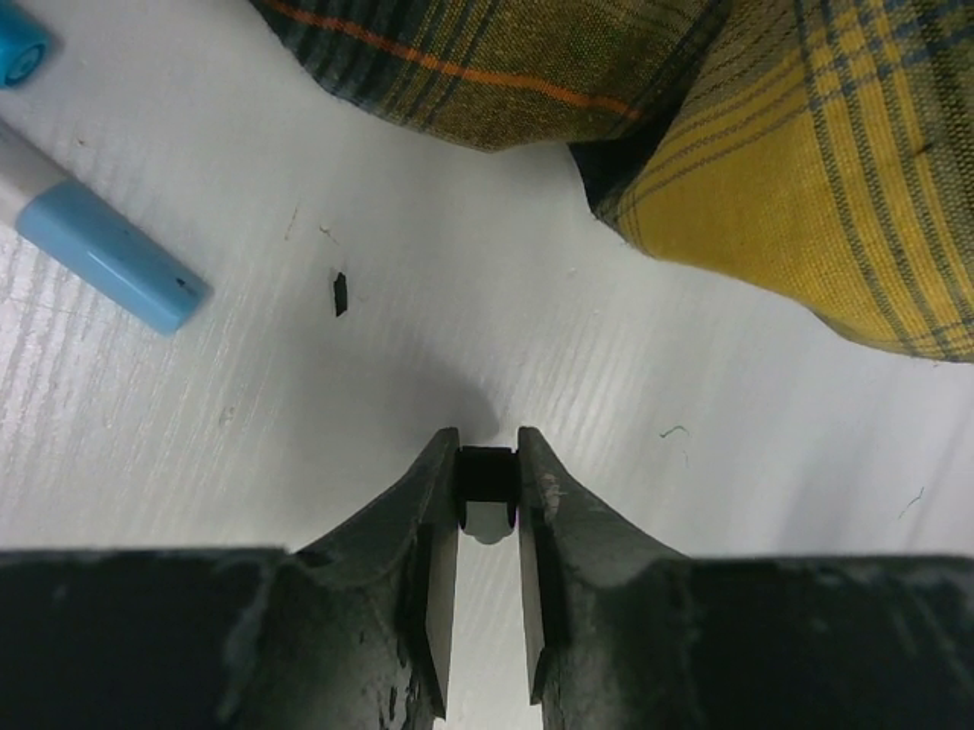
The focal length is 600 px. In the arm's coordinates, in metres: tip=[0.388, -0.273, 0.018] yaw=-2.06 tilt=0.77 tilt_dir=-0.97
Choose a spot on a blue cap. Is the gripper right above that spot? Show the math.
Blue cap: at (66, 221)
Spot straight below the gripper: (486, 440)
Error right in the image ~ -0.081 m
Error up in the image ~ 0.053 m
Image right, in the arm's axes = (cos(yaw), sin(yaw)) = (cos(-2.06), sin(-2.06)) = (-0.470, -0.883)
Image up, in the arm's axes = (-sin(yaw), cos(yaw)) = (0.883, -0.470)
Move = error right * image right + error up * image up = -0.081 * (-0.470, -0.883) + 0.053 * (0.883, -0.470) = (0.085, 0.047) m
Target = tip + move = (0.388, -0.273) + (0.085, 0.047) = (0.473, -0.226) m
Length of the move = sqrt(0.085**2 + 0.047**2) = 0.097 m
Lined up (within 0.02 m)? 0.097 >= 0.02, so no
